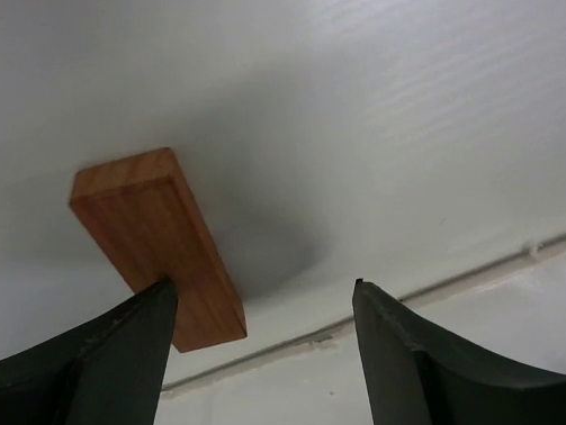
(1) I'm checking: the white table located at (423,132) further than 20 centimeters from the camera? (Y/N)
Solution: N
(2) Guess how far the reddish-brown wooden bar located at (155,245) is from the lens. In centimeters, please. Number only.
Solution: 13.2
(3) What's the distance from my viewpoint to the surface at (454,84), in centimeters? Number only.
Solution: 13.0
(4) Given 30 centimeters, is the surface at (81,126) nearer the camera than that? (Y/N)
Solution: Y
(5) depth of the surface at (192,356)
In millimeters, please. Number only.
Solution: 207
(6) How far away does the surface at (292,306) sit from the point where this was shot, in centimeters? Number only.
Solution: 19.3
